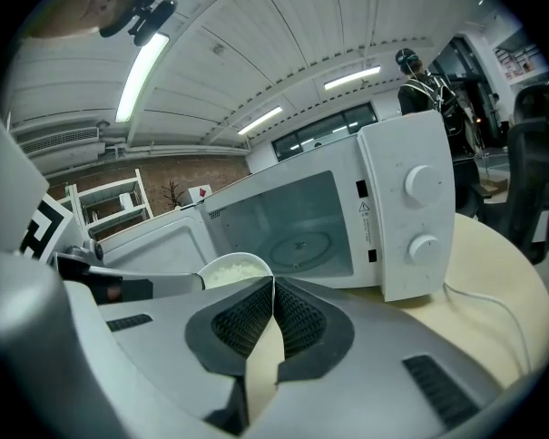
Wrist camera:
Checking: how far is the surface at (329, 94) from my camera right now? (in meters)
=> 2.639 m
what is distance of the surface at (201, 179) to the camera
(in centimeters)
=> 314.6 cm
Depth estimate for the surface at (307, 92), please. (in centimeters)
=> 239.3 cm
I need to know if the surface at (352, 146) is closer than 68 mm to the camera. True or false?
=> False
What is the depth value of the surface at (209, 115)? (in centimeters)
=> 223.6 cm
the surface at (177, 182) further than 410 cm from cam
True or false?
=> False
